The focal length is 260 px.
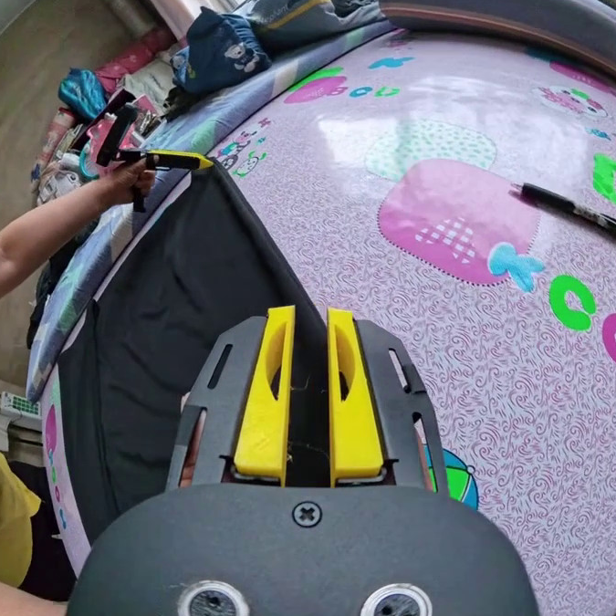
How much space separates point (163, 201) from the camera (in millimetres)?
509

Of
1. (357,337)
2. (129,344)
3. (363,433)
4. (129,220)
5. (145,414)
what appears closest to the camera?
(363,433)

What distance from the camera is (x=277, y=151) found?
36.8 cm

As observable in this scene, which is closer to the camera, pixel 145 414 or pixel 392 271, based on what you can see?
pixel 392 271

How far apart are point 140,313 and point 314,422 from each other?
33.3cm

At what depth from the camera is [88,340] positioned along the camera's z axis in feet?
1.326

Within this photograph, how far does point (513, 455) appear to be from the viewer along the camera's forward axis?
117 mm

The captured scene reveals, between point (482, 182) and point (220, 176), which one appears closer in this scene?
point (482, 182)

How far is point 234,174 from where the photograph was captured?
0.397 m

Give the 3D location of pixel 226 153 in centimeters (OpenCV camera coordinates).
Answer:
(-16.5, -31.6, 45.8)

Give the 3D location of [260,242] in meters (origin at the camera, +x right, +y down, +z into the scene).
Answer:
(-0.053, -0.074, 0.280)

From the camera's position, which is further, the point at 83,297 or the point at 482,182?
the point at 83,297

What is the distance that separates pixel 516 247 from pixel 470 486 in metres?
0.183

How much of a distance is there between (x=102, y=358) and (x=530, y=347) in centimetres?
57.7

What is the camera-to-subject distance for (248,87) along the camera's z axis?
52.0 cm

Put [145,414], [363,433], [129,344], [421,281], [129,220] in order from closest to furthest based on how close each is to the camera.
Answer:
[363,433] < [421,281] < [145,414] < [129,344] < [129,220]

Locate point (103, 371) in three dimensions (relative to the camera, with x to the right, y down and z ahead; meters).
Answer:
(-0.353, 0.108, 0.351)

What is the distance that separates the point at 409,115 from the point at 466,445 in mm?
389

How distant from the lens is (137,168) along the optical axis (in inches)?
12.61

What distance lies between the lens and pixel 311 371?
198 millimetres

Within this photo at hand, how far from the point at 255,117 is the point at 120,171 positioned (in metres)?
0.337

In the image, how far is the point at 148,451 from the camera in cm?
24.7

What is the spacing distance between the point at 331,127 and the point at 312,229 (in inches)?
8.42
